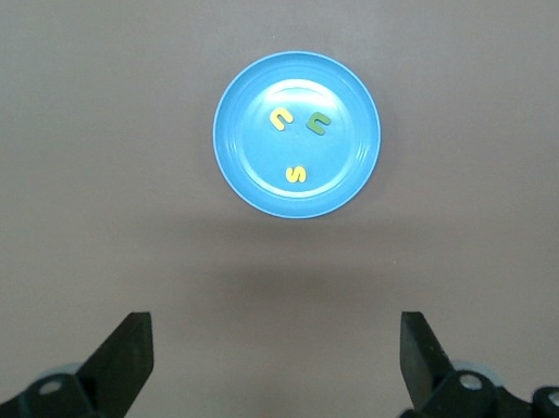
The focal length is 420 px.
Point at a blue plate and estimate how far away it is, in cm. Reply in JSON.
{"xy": [297, 127], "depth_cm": 51.3}
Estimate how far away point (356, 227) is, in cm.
52.8
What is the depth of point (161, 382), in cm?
54.7
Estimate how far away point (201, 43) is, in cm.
50.9
